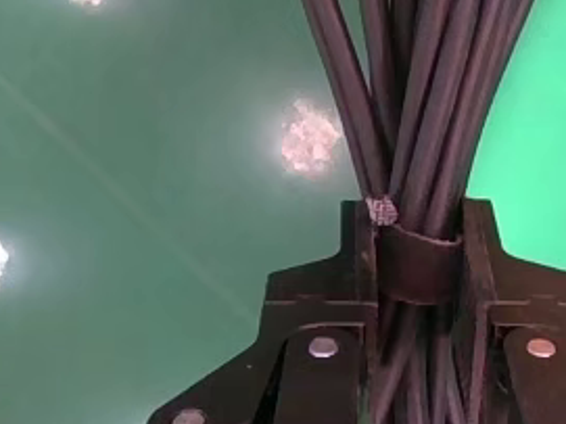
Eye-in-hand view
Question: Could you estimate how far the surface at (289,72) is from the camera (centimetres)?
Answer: Somewhere near 47.8 cm.

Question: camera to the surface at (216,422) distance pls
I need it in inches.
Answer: Somewhere near 4.4 in.

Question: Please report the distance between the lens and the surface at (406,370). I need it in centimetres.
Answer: Around 15.8 cm.

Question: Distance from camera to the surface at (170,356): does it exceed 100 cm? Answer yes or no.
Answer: no

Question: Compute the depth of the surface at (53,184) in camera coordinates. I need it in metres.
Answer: The depth is 0.614 m.

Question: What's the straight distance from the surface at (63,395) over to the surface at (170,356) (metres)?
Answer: That's roughly 0.111 m.

